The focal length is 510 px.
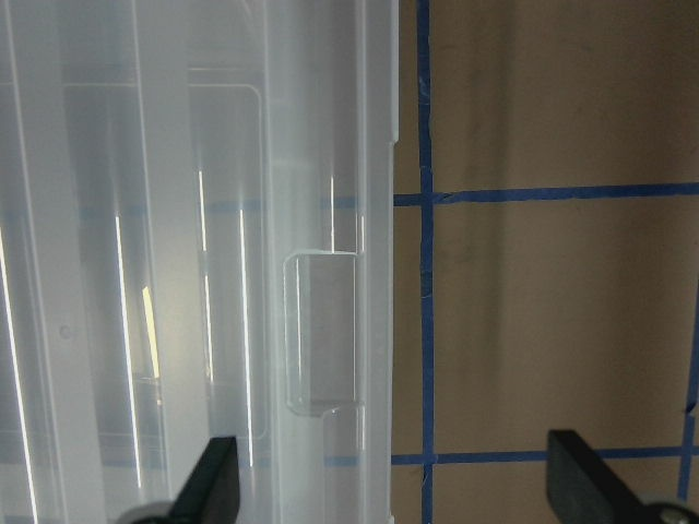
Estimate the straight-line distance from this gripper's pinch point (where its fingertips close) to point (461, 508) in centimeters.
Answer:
37.7

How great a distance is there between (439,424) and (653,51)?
358 mm

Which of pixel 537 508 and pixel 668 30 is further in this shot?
pixel 537 508

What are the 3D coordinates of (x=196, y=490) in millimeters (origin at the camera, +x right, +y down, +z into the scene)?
(-36, 52, 116)

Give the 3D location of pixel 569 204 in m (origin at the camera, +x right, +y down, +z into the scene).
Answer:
(0.181, -0.048, 0.423)

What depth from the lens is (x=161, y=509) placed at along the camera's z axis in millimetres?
420

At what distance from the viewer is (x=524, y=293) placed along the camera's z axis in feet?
1.44

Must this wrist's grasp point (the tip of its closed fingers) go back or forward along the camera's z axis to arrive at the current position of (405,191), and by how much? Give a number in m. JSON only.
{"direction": "forward", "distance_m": 0.263}

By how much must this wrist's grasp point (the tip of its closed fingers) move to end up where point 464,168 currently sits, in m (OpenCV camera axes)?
(0.081, -0.135, 0.258)

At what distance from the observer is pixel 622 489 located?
11.2cm

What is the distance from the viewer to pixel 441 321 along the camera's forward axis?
0.45 m

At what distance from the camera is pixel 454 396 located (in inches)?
18.05

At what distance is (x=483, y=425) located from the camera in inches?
18.25

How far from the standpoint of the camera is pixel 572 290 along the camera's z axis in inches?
17.24

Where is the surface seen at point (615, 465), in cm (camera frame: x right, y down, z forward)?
(24.5, 18.9, 47.0)

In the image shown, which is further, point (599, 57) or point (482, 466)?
point (482, 466)

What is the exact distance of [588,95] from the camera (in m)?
0.41

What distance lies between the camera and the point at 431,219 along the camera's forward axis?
427 mm

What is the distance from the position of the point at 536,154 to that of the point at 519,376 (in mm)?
194

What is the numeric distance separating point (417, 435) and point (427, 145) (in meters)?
0.26

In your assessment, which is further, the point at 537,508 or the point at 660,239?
the point at 537,508

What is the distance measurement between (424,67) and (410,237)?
0.450 ft

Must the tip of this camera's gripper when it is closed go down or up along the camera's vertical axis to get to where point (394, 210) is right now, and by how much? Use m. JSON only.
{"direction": "up", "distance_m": 0.101}

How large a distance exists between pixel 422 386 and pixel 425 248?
127 millimetres

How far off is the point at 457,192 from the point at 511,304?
0.357 feet
